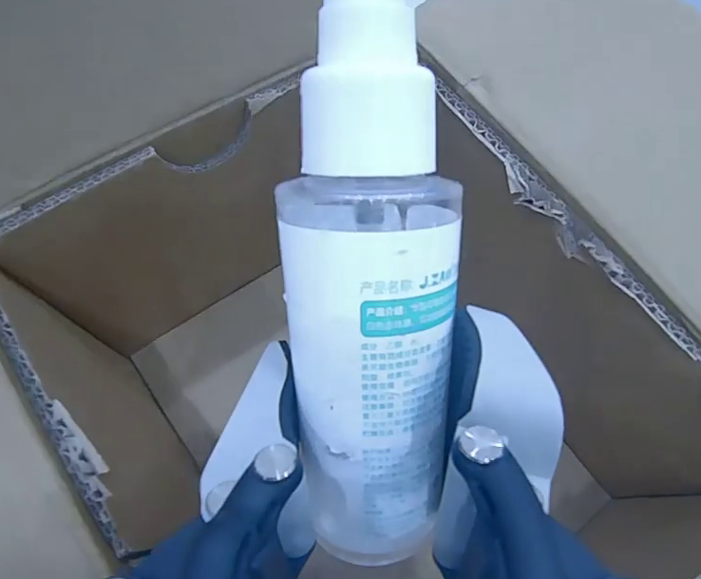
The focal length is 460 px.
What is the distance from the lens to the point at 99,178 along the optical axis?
0.733ft

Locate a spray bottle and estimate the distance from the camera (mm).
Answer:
[368,272], 90 mm

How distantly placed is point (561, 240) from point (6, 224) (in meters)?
0.25

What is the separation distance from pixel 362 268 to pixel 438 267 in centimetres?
1.6

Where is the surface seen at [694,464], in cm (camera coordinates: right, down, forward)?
(17.4, 9.0, 20.9)

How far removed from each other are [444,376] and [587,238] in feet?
0.46

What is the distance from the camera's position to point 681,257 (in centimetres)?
19.3

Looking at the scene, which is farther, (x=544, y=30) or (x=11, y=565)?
(x=544, y=30)

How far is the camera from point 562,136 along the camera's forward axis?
218 millimetres

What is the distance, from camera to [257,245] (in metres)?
0.33

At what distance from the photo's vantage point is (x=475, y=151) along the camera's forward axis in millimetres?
231

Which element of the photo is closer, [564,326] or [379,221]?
[379,221]

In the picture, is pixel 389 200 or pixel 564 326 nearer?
pixel 389 200

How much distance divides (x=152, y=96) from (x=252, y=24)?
0.06 metres

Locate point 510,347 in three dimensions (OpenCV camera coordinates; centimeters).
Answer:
(3.6, 1.4, 10.1)

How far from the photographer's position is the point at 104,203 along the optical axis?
0.23m

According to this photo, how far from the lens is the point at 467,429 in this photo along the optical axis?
0.09 meters

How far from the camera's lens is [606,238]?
0.661 ft
